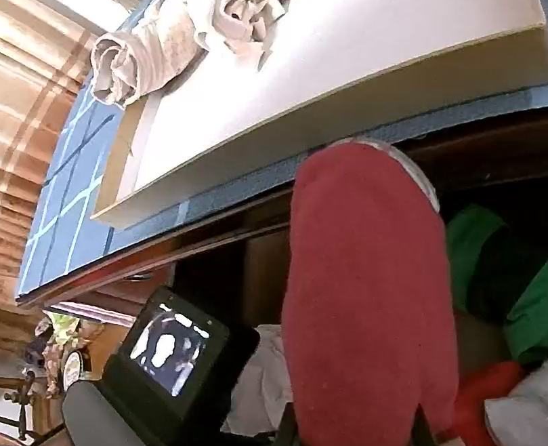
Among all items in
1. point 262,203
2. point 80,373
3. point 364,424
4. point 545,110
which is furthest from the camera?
point 80,373

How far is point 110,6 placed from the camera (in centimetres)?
123.3

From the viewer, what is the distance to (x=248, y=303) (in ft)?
1.32

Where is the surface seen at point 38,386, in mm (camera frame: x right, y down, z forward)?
(-1515, 900, 2204)

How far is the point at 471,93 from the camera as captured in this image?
13.7 cm

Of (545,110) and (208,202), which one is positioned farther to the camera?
(208,202)

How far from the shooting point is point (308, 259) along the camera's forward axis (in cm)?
11.2

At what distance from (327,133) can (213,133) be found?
109 mm

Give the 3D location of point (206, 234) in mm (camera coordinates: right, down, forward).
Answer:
(-41, 6, 253)

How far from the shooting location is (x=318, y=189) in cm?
12.2

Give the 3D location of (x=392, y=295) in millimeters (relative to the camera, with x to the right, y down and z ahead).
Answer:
(31, 18, 105)

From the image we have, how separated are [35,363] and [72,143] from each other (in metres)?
2.31

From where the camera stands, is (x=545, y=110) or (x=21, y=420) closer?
(x=545, y=110)

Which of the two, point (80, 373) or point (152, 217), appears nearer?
point (152, 217)

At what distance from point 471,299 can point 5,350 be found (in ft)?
9.65

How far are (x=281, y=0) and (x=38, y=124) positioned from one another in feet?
4.81

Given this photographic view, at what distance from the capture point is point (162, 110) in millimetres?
341

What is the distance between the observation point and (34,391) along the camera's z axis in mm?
2197

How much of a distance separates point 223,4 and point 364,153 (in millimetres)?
179

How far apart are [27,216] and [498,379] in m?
1.99

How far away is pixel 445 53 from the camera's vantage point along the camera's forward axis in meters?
0.12

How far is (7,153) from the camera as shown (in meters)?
1.45

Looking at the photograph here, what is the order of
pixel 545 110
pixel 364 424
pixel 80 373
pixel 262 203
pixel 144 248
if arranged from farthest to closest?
1. pixel 80 373
2. pixel 144 248
3. pixel 262 203
4. pixel 545 110
5. pixel 364 424
